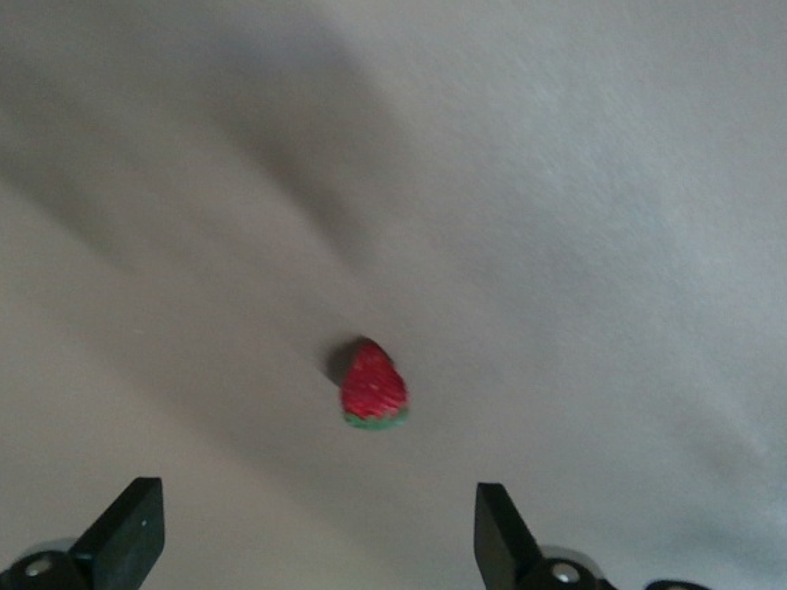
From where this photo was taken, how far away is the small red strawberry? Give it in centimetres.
22.8 cm.

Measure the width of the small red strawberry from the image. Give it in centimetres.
2.7 cm.

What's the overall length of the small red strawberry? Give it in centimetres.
3.8 cm.

